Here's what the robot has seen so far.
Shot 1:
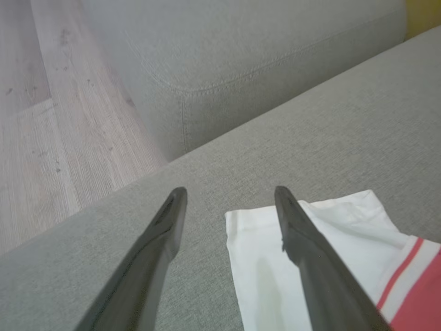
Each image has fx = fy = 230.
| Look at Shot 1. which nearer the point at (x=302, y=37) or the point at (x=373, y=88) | The point at (x=373, y=88). |
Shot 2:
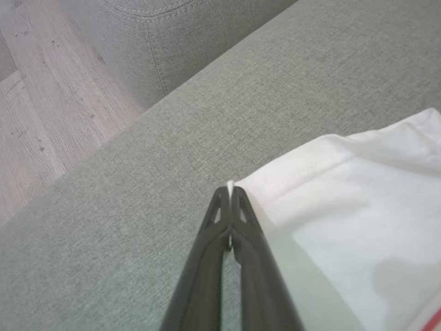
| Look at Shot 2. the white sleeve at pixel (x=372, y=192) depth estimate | 11.2 cm. |
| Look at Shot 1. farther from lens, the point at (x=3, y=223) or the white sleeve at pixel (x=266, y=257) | The point at (x=3, y=223). |
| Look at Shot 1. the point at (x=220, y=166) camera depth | 23.3 cm. |
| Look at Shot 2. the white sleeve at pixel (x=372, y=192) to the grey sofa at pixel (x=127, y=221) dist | 13.9 cm. |
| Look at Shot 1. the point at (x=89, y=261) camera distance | 19.2 cm. |
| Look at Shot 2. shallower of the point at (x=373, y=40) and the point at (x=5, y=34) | The point at (x=373, y=40). |
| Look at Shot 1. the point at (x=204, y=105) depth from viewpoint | 34.1 cm. |
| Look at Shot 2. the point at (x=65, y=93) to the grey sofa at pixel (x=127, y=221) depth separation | 52.9 cm. |
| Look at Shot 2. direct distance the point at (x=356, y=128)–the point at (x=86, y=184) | 18.1 cm. |
